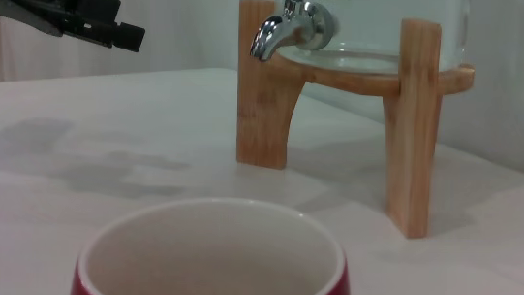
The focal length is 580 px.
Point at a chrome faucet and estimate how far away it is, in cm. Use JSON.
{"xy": [306, 24], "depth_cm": 40.3}
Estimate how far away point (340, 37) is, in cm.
41.4
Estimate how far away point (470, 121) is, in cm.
59.2
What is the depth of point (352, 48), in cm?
41.5
